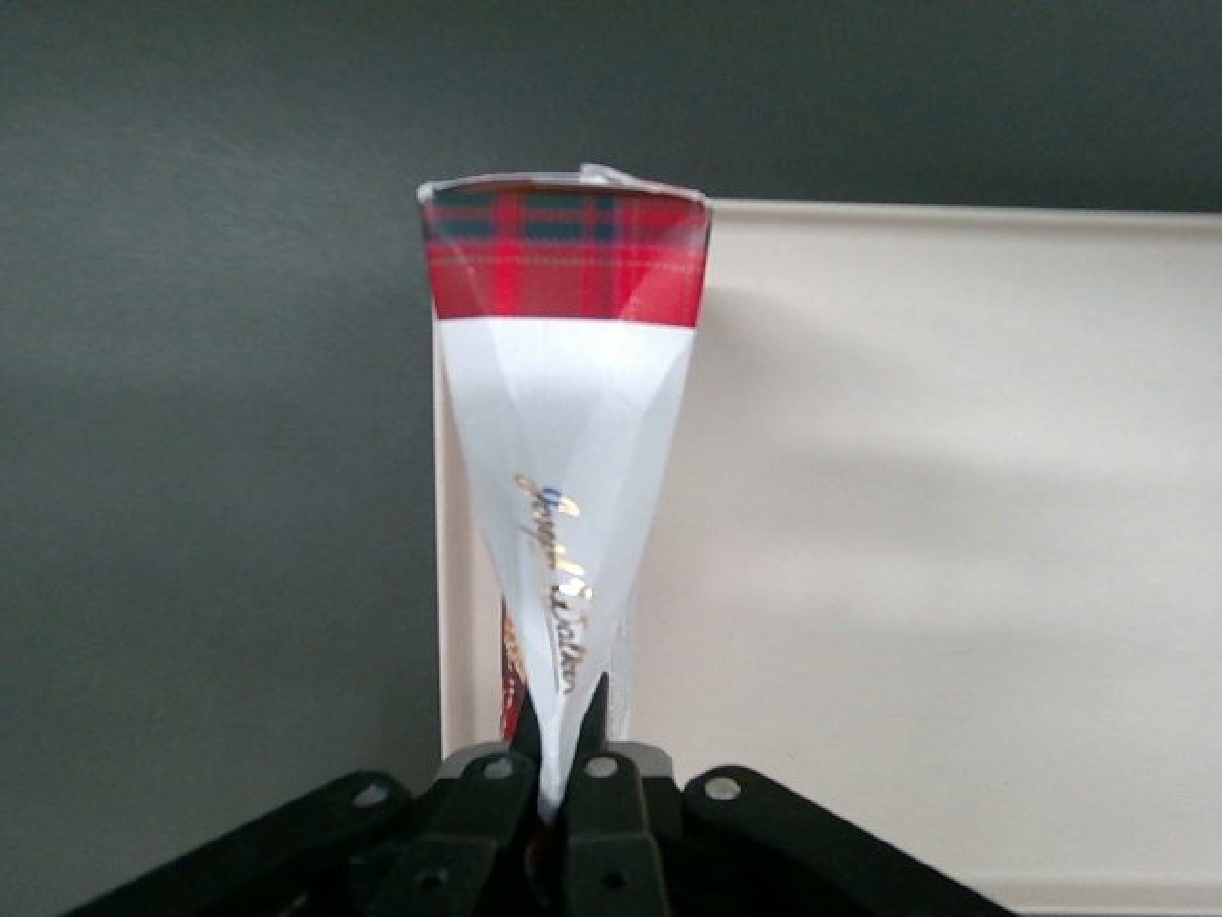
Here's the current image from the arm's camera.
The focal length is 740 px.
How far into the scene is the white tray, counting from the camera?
Approx. 0.280 m.
